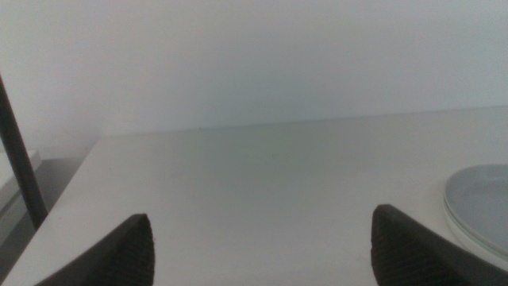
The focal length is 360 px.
Input: how far from the dark pole are the gripper tips right now
[m] Answer in JSON.
Output: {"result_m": 0.400}
